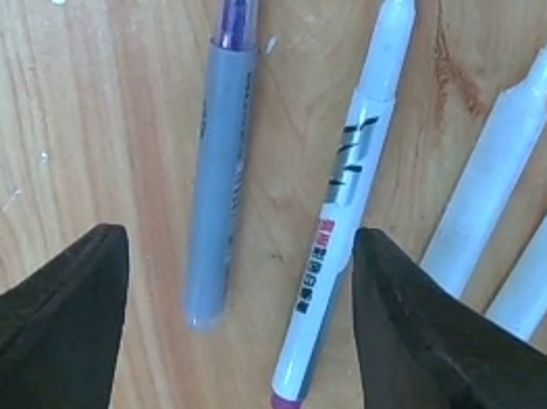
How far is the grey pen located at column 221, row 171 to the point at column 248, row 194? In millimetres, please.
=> approx. 15 millimetres
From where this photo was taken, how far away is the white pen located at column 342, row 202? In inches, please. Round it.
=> approx. 8 inches
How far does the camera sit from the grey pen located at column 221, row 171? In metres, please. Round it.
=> approx. 0.20 metres
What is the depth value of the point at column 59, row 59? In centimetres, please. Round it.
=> approx. 19 centimetres
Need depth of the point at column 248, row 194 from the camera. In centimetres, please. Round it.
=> approx. 21 centimetres
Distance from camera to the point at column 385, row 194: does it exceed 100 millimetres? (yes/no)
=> yes
